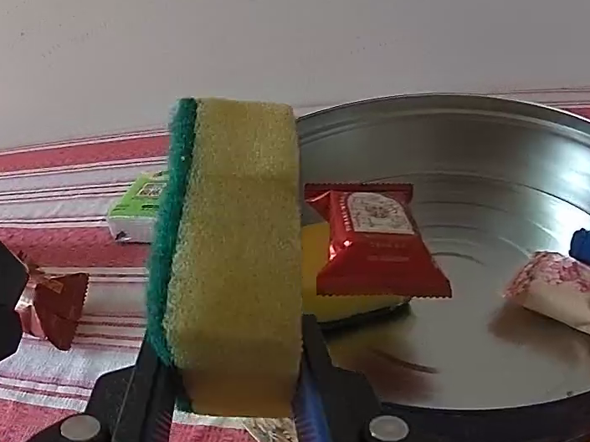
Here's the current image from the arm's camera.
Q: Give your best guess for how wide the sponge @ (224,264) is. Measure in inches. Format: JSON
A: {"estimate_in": 1.2}
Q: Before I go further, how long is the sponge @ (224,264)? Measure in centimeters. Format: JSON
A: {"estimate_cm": 7.3}
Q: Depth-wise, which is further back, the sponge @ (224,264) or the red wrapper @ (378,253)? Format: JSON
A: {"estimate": "red wrapper"}
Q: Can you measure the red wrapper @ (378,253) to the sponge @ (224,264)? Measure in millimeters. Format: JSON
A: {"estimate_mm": 132}
